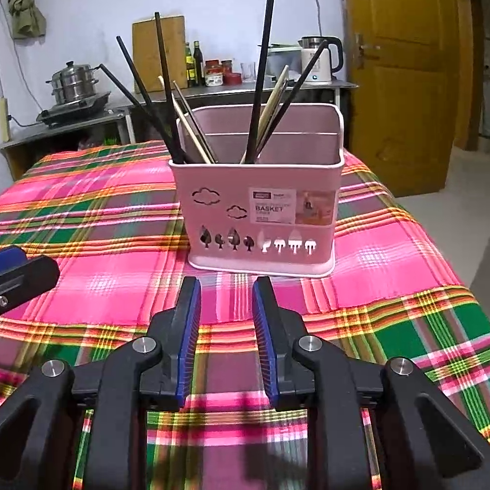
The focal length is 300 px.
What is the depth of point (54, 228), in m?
0.39
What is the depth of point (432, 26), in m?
1.17
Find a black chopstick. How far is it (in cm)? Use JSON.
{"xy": [254, 119], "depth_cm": 22.5}
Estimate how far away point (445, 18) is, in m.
1.14
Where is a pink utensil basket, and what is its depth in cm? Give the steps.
Position in the image: (268, 216)
Edge pixels: (176, 190), (339, 190)
Apparent span = 339 - 176 = 163 px
True span ~ 13.6 cm
Depth = focal length * true span / apparent span = 300 * 13.6 / 163 = 25.0 cm
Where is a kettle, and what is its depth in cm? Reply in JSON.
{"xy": [322, 72], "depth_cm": 123.4}
